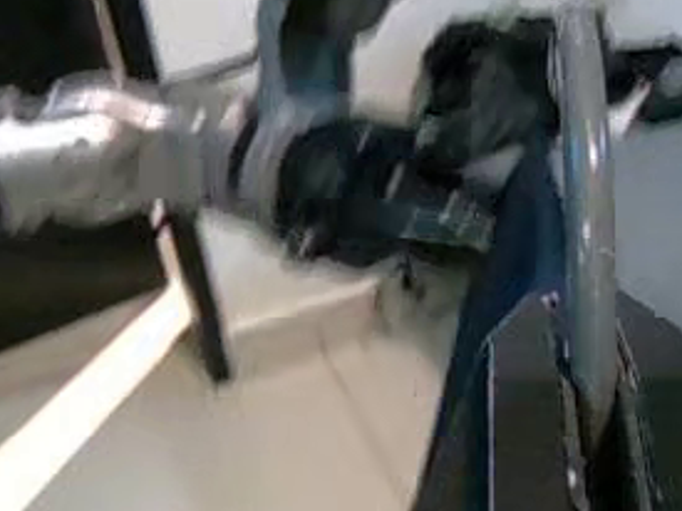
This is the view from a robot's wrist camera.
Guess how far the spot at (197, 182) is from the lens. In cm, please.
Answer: 44.1
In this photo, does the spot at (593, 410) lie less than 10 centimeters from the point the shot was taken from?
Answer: Yes.
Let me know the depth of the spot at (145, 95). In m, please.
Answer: 0.443
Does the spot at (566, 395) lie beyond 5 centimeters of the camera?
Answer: Yes.
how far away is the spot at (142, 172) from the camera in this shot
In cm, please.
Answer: 44.4
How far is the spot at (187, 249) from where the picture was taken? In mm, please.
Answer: 1344
